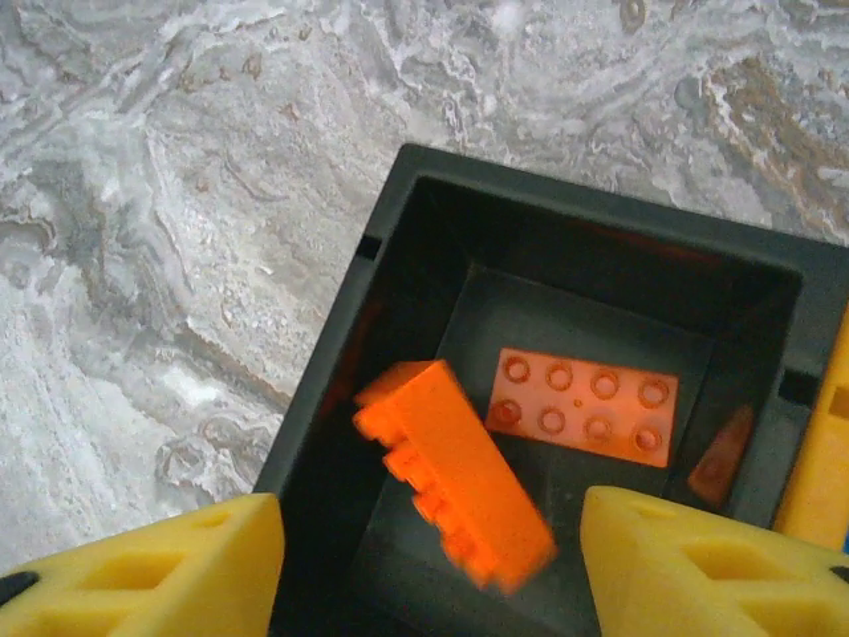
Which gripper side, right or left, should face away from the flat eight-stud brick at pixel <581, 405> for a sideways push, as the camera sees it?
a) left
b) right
a

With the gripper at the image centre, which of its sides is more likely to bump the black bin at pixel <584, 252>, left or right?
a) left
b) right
b

